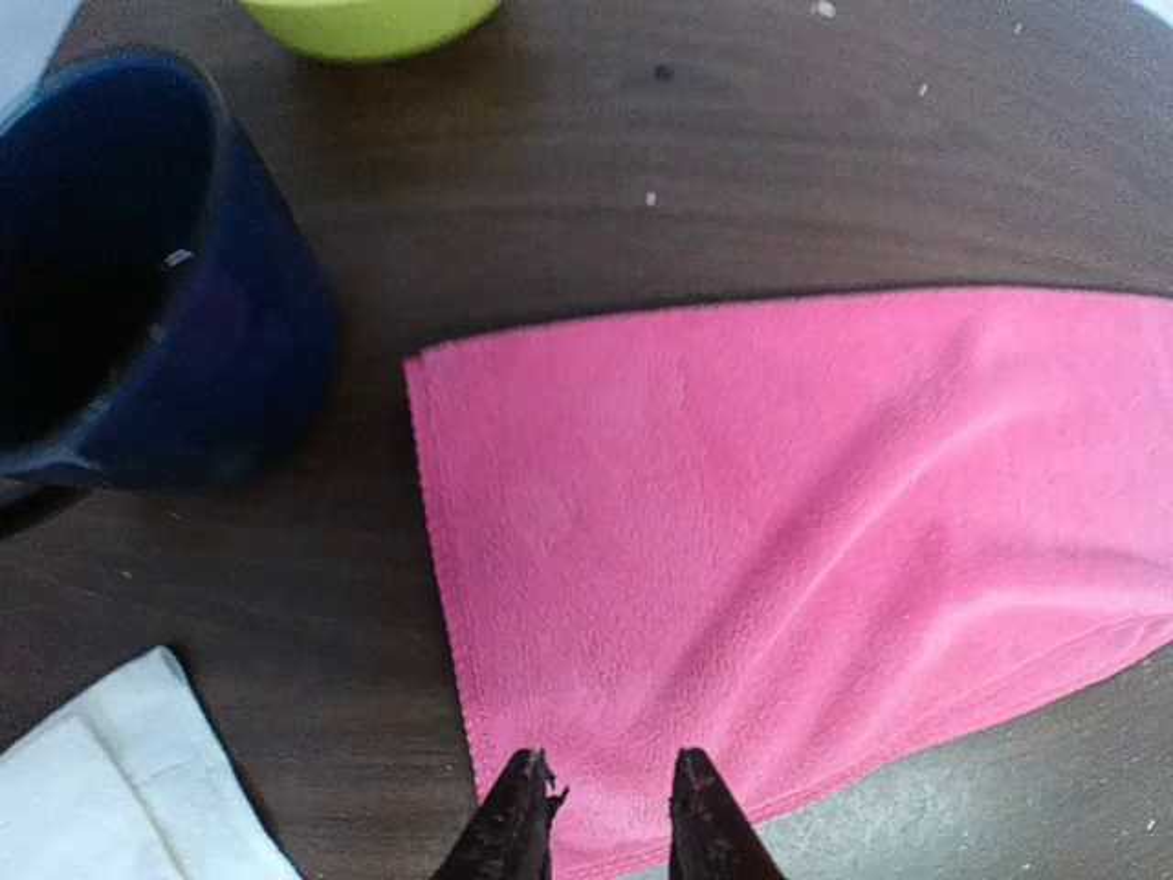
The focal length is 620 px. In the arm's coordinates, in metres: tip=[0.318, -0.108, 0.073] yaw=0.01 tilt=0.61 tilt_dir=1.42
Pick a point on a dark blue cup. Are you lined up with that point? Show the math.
Dark blue cup: at (169, 321)
Where the gripper would land if it went straight down: (581, 701)
Offset right in the picture ≈ -0.069 m
Offset up in the picture ≈ 0.069 m
Picture right, in the arm's axes = (cos(yaw), sin(yaw)) = (cos(0.01), sin(0.01)) = (1.000, 0.010)
Picture up, in the arm's axes = (-sin(yaw), cos(yaw)) = (-0.010, 1.000)
Move = offset right * picture right + offset up * picture up = -0.069 * (1.000, 0.010) + 0.069 * (-0.010, 1.000) = (-0.070, 0.068) m
Goal = tip + move = (0.318, -0.108) + (-0.070, 0.068) = (0.248, -0.040) m
Distance to move = sqrt((-0.070)^2 + 0.068^2) = 0.098 m
Lined up (within 0.02 m)? 0.098 >= 0.02, so no
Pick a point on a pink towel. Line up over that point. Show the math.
Pink towel: at (812, 539)
Where the gripper would land if it went straight down: (581, 701)
Offset right in the picture ≈ 0.065 m
Offset up in the picture ≈ 0.042 m
Picture right, in the arm's axes = (cos(yaw), sin(yaw)) = (cos(0.01), sin(0.01)) = (1.000, 0.010)
Picture up, in the arm's axes = (-sin(yaw), cos(yaw)) = (-0.010, 1.000)
Move = offset right * picture right + offset up * picture up = 0.065 * (1.000, 0.010) + 0.042 * (-0.010, 1.000) = (0.065, 0.043) m
Goal = tip + move = (0.318, -0.108) + (0.065, 0.043) = (0.383, -0.065) m
Distance to move = sqrt(0.065^2 + 0.043^2) = 0.078 m
Lined up to begin with (within 0.02 m)? 0.078 >= 0.02, so no
